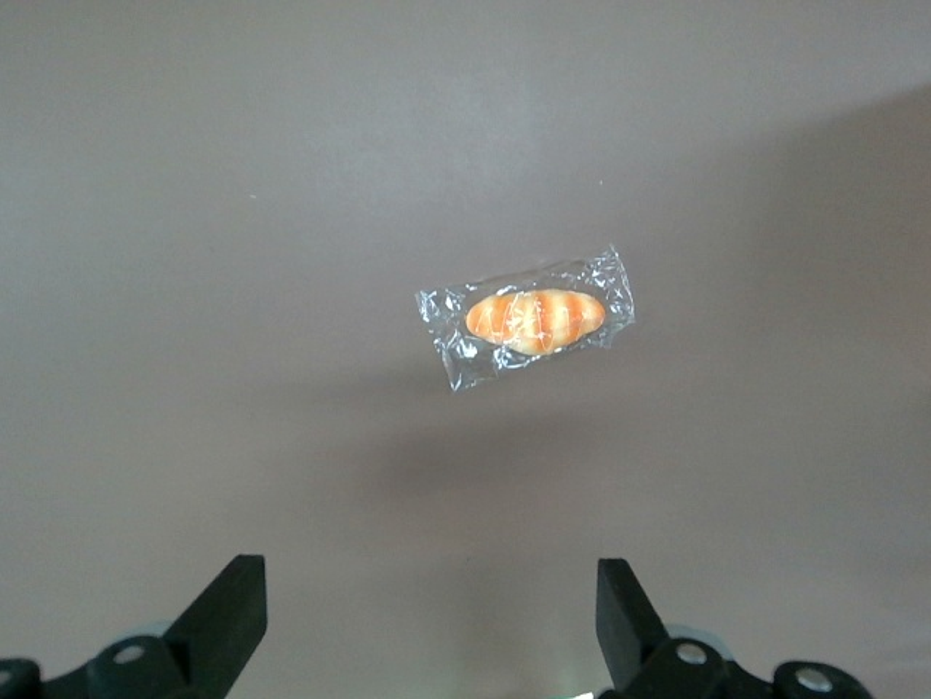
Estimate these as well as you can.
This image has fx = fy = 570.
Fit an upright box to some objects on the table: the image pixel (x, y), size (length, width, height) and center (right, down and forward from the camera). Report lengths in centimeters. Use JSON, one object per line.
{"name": "plastic wrapped bread", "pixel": [480, 331], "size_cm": [20.6, 10.2, 2.4], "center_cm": [6.5, -2.8, 56.1]}

